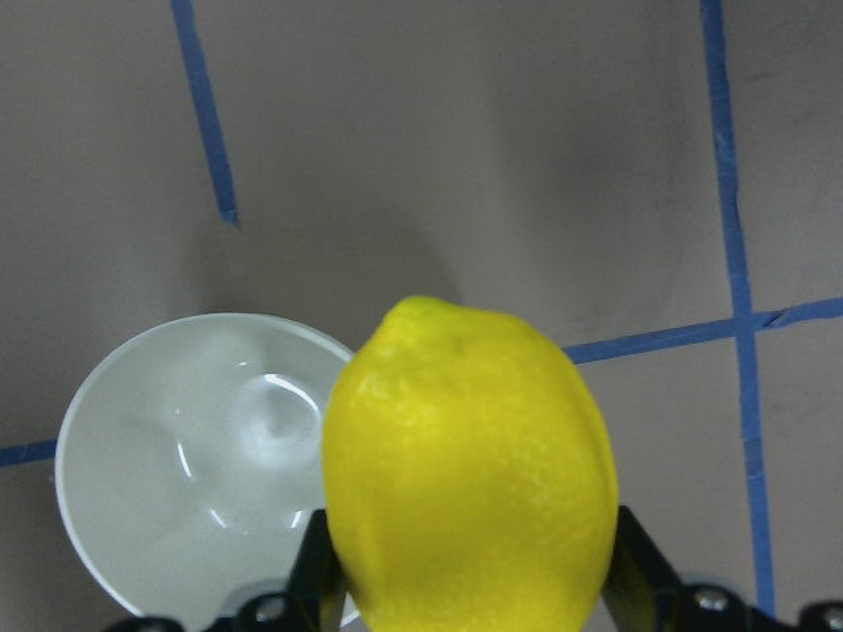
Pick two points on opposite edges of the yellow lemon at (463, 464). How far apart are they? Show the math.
Actual size ≈ 6.5 cm
Edge pixels: (324, 464), (613, 464)
Size in the image = 613 − 324 = 289 px
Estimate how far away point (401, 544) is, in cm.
12.3
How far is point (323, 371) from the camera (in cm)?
31.4
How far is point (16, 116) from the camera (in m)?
0.293
